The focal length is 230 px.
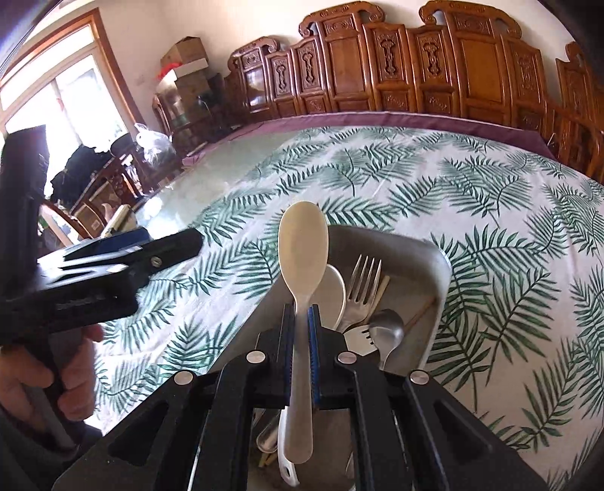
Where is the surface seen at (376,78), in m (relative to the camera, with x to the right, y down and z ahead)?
(0.381, -0.880, 0.870)

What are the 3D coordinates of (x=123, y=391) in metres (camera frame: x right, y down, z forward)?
(-0.223, 0.172, 0.189)

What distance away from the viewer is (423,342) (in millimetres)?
158

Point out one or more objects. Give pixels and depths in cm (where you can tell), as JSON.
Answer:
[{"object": "metal spoon", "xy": [387, 325], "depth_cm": 17.6}, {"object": "white spoon", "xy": [333, 290]}, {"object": "cream plastic spoon", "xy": [302, 241], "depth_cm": 14.6}, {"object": "metal fork", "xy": [361, 290], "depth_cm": 19.2}, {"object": "grey utensil tray", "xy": [439, 264], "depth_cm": 15.0}]

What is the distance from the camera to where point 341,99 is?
1050 millimetres

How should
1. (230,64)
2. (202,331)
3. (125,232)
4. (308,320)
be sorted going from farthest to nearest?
(230,64) > (202,331) > (125,232) > (308,320)

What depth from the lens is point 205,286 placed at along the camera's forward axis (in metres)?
0.278

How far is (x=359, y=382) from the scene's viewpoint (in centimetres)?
6.6

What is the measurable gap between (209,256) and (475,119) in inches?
45.87

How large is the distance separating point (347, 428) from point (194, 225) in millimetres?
395

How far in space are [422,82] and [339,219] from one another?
1.026 m

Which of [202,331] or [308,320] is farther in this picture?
[202,331]

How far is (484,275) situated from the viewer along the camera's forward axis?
0.174 meters

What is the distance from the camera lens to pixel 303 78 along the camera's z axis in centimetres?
109.6

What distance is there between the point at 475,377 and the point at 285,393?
0.518 ft

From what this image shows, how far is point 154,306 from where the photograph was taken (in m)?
0.279

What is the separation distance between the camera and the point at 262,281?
0.256 m

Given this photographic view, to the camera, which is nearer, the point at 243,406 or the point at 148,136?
the point at 243,406
